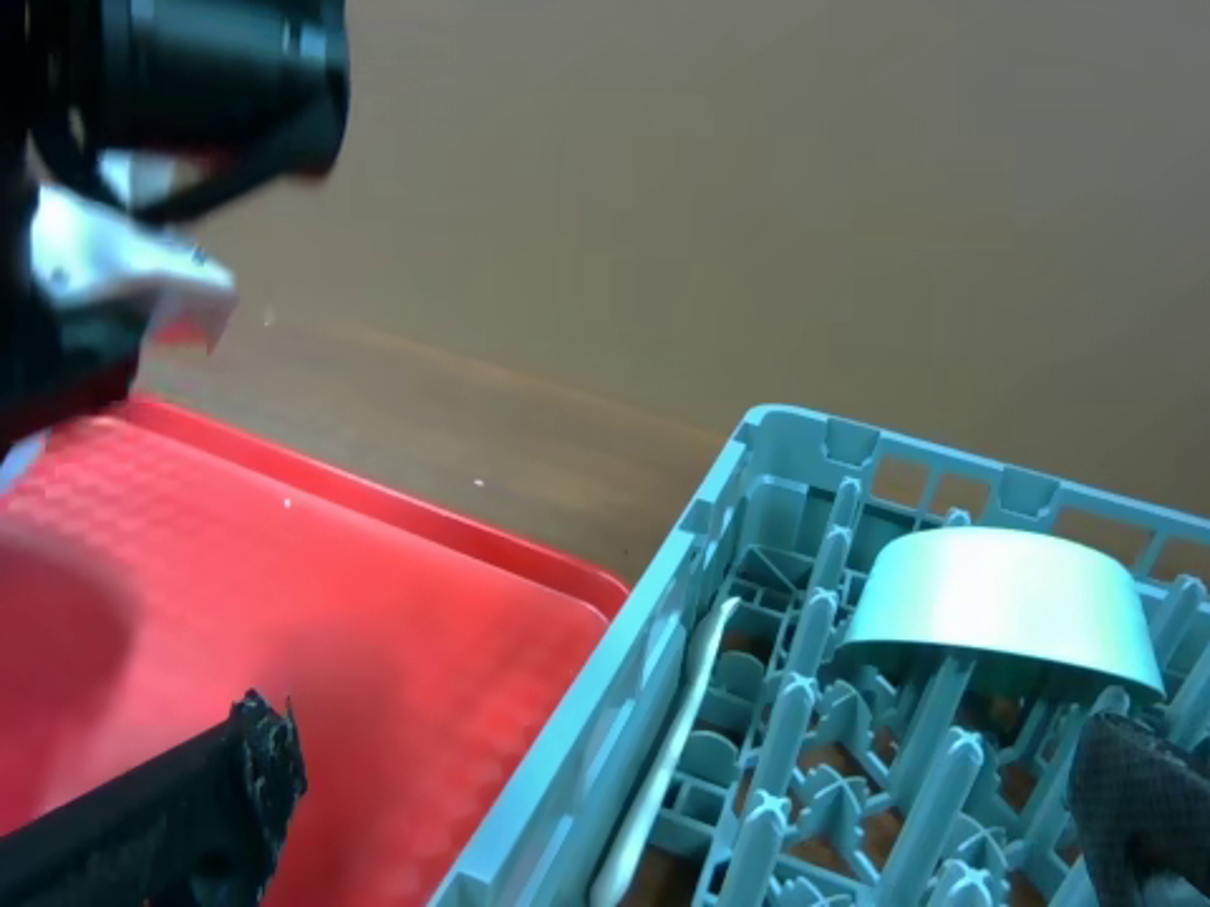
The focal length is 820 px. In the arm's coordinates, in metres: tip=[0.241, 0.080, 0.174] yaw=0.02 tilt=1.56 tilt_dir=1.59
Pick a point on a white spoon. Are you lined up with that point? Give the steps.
White spoon: pixel (679, 734)
Where the gripper would land, going straight down: below the picture
Gap right in the picture ≈ 0.024 m
Gap up in the picture ≈ 0.154 m
Picture right, in the arm's axes = (cos(yaw), sin(yaw)) = (cos(0.02), sin(0.02)) = (1.000, 0.020)
Picture up, in the arm's axes = (-sin(yaw), cos(yaw)) = (-0.020, 1.000)
Move = gap right × picture right + gap up × picture up = 0.024 × (1.000, 0.020) + 0.154 × (-0.020, 1.000) = (0.021, 0.154) m
Goal = tip + move = (0.241, 0.080) + (0.021, 0.154) = (0.262, 0.234) m
Distance to move = √(0.021² + 0.154²) = 0.155 m
Lined up (within 0.02 m)? 0.155 ≥ 0.02, so no
